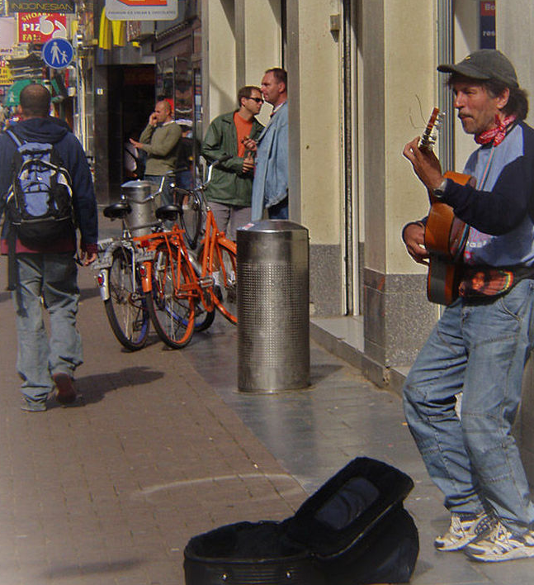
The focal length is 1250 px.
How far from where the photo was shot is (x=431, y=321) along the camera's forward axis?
798 cm

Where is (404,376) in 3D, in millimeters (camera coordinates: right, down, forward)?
(844, 516, 7727)

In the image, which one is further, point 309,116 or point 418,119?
point 309,116

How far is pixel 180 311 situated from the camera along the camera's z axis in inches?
401

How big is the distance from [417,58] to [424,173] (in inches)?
152

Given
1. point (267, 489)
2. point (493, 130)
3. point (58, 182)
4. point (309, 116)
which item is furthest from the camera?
point (309, 116)

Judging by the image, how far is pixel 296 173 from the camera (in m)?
10.6

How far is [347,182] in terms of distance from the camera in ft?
34.5

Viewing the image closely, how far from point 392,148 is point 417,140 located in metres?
3.56

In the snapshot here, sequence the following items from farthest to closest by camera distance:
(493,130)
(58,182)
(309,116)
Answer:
(309,116) → (58,182) → (493,130)

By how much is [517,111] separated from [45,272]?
389cm

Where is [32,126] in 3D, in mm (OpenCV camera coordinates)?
(-1430, -1009, 7620)

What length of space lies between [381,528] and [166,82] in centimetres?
1866

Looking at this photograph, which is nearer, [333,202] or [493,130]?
[493,130]

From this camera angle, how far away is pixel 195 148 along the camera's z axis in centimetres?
1895

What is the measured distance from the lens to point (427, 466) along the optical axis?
4790 millimetres

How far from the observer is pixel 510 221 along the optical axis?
4.27 metres

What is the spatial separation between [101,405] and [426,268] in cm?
228

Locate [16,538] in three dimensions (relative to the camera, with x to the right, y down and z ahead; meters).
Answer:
(-1.03, 1.01, 5.19)

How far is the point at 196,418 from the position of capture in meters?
7.45

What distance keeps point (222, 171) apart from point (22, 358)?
4112mm

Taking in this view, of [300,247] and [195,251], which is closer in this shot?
[300,247]

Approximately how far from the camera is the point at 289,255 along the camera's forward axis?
804 cm
